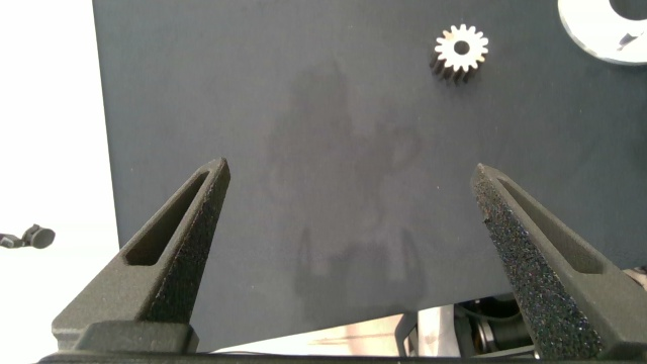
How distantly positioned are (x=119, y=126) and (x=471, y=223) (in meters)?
0.40

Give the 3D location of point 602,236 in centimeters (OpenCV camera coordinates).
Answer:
(27.1, 5.3, 31.6)

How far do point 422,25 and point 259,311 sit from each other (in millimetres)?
355

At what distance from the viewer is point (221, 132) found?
0.37 meters

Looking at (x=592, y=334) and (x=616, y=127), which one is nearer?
(x=592, y=334)

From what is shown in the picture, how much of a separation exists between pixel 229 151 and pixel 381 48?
0.20m

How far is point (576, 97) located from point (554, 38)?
0.07 metres

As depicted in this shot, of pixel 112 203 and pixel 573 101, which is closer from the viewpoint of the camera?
pixel 573 101

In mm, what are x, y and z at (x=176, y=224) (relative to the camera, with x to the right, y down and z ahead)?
(-42, 12, 92)

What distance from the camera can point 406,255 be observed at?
0.33 meters

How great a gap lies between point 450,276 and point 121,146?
0.39 meters

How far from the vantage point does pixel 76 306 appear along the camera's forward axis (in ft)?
0.22

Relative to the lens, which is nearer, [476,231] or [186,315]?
[186,315]

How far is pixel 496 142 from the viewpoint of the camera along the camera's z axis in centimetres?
33.8

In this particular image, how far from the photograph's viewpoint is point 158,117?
0.38 m

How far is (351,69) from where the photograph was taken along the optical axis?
1.194 feet

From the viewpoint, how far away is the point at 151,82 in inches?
15.08

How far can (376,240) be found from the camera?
0.34 metres

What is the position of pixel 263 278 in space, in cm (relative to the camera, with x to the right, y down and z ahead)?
(-6.2, 10.1, 34.0)

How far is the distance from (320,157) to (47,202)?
12.67 inches

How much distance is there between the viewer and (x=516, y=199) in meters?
0.11
